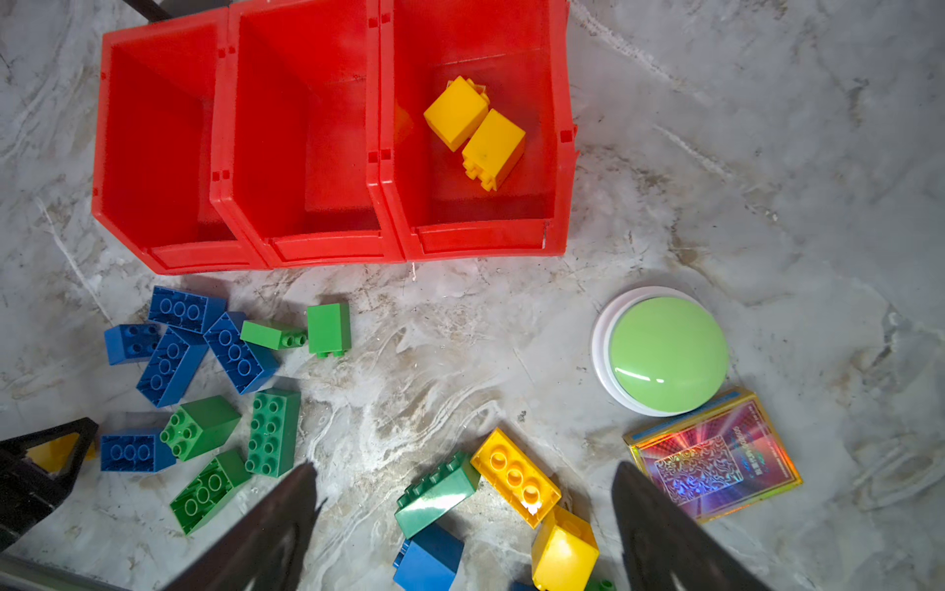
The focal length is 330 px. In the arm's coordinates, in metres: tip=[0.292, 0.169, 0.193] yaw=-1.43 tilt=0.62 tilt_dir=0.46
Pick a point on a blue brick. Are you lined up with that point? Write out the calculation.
Blue brick: pixel (162, 384)
Spot straight below the gripper: (510, 385)
Gap right in the image ≈ -0.319 m
Gap up in the image ≈ -0.004 m
Image right, in the arm's axes = (cos(yaw), sin(yaw)) = (cos(-1.43), sin(-1.43)) = (0.140, -0.990)
Image up, in the arm's axes = (-sin(yaw), cos(yaw)) = (0.990, 0.140)
Move = gap right * image right + gap up * image up = -0.319 * (0.140, -0.990) + (-0.004) * (0.990, 0.140) = (-0.049, 0.315) m
Goal = tip + move = (0.292, 0.169) + (-0.049, 0.315) = (0.243, 0.484) m
Length of the move = sqrt((-0.049)^2 + 0.315^2) = 0.319 m
Lined up (within 0.02 m)? 0.319 >= 0.02, so no
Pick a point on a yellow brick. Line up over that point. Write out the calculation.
Yellow brick: pixel (457, 112)
Spot straight below the gripper: (510, 385)
Gap right in the image ≈ -0.031 m
Gap up in the image ≈ 0.192 m
Image right, in the arm's axes = (cos(yaw), sin(yaw)) = (cos(-1.43), sin(-1.43)) = (0.140, -0.990)
Image up, in the arm's axes = (-sin(yaw), cos(yaw)) = (0.990, 0.140)
Move = gap right * image right + gap up * image up = -0.031 * (0.140, -0.990) + 0.192 * (0.990, 0.140) = (0.186, 0.058) m
Goal = tip + move = (0.292, 0.169) + (0.186, 0.058) = (0.478, 0.227) m
Length of the move = sqrt(0.186^2 + 0.058^2) = 0.195 m
Lined up already (within 0.02 m)? 0.195 >= 0.02, so no
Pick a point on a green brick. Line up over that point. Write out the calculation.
Green brick: pixel (451, 483)
Spot straight below the gripper: (510, 385)
Gap right in the image ≈ -0.042 m
Gap up in the image ≈ -0.062 m
Image right, in the arm's axes = (cos(yaw), sin(yaw)) = (cos(-1.43), sin(-1.43)) = (0.140, -0.990)
Image up, in the arm's axes = (-sin(yaw), cos(yaw)) = (0.990, 0.140)
Move = gap right * image right + gap up * image up = -0.042 * (0.140, -0.990) + (-0.062) * (0.990, 0.140) = (-0.067, 0.033) m
Goal = tip + move = (0.292, 0.169) + (-0.067, 0.033) = (0.225, 0.202) m
Length of the move = sqrt((-0.067)^2 + 0.033^2) = 0.075 m
Lined up already (within 0.02 m)? 0.075 >= 0.02, so no
